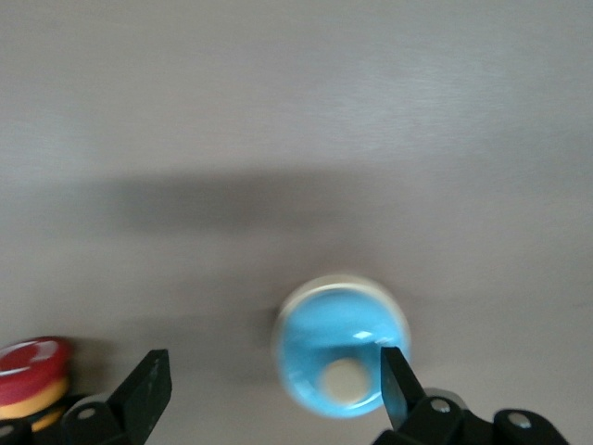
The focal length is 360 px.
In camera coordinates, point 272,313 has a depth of 18.3 cm.
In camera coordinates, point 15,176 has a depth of 17.5 cm.
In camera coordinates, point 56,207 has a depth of 17.7 cm.
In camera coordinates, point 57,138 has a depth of 17.1 cm.
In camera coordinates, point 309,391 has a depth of 16.0 cm.
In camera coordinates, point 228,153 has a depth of 16.7 cm.
